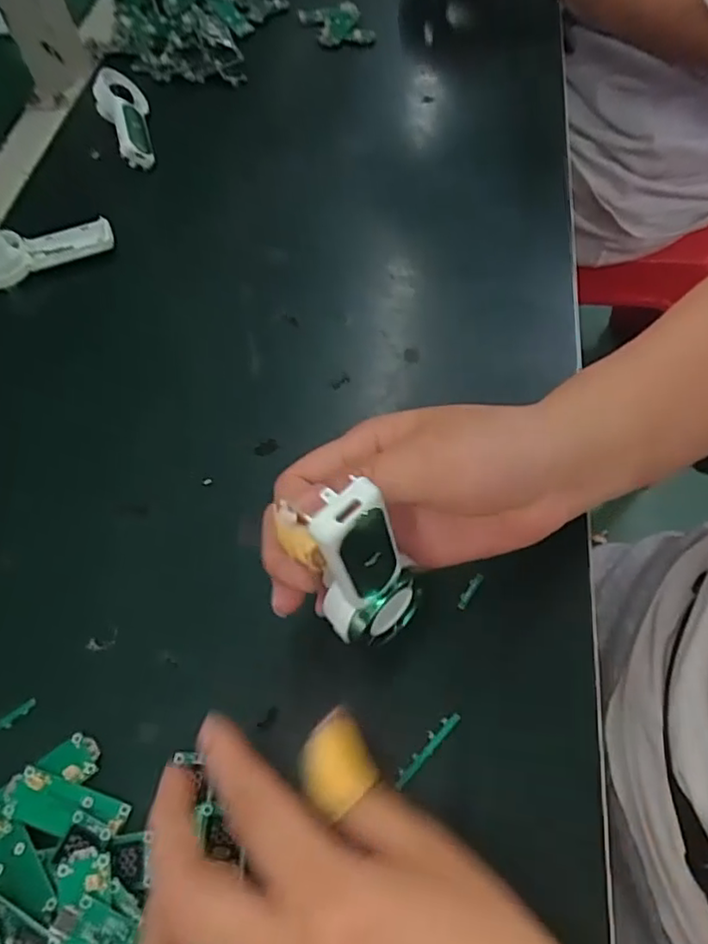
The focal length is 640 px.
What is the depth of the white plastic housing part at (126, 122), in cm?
47.6
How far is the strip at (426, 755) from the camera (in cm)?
26.1
